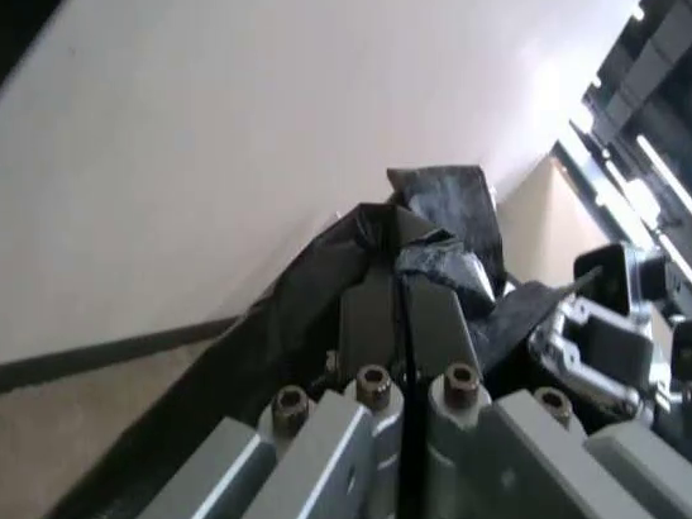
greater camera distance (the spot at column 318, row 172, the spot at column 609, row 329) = The spot at column 318, row 172.
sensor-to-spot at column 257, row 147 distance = 0.674 m.
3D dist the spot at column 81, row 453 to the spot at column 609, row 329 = 0.748 m.
